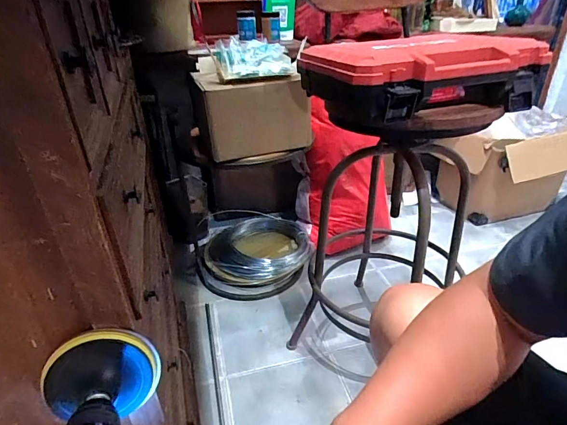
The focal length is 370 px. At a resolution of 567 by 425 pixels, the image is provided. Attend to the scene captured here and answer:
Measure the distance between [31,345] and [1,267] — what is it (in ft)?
0.282

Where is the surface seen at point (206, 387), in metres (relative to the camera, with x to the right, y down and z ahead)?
(-0.205, 0.466, 0.986)

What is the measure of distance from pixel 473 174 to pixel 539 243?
1288mm

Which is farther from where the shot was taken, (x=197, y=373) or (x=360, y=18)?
(x=360, y=18)

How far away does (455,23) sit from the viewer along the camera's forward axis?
1.476 meters

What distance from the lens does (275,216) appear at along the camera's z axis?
176.3 centimetres

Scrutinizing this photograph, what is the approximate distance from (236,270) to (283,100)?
61.6cm

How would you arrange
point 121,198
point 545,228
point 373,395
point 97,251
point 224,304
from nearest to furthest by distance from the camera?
point 97,251 < point 545,228 < point 373,395 < point 121,198 < point 224,304

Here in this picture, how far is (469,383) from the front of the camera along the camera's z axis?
1.198 feet

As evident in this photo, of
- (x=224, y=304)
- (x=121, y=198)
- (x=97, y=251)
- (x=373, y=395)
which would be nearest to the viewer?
(x=97, y=251)

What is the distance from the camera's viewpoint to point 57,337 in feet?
1.075

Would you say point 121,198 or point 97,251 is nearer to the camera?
point 97,251

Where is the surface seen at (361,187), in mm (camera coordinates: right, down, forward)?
(292, -95, 1390)

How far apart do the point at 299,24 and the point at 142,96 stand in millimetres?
646

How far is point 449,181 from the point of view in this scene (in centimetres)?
176.9

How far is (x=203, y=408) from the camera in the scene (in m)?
0.931

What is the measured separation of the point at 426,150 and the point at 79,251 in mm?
700

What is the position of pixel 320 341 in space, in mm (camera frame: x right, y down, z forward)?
(111, 385, 1108)

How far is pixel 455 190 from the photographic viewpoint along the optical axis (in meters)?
1.776

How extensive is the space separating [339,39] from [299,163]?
51.5cm

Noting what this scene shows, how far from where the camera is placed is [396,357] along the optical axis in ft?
1.327

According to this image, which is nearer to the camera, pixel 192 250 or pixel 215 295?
pixel 215 295

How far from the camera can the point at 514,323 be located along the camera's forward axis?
14.74 inches
